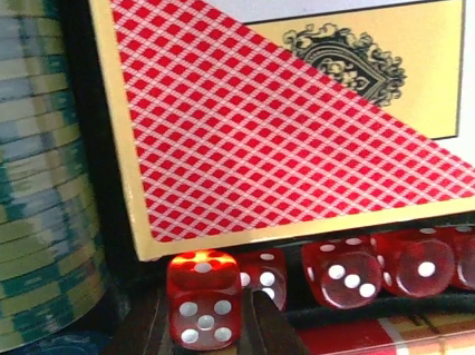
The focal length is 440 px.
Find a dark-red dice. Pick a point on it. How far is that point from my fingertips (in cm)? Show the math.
Where the fingertips would meet: pixel (206, 318), depth ≈ 9.5 cm
Dark-red dice: pixel (203, 278), depth ≈ 9.4 cm
Forward = object depth - fingertip depth = 9.4 - 9.5 = -0.1 cm
Right of the fingertips ≈ -0.1 cm
Down from the fingertips ≈ -0.9 cm
Total distance = √(forward² + right² + down²) = √((-0.1)² + (-0.1)² + (-0.9)²) = 0.9 cm
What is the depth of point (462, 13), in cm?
8.4
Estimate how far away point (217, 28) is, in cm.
8.2
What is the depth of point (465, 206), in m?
0.10
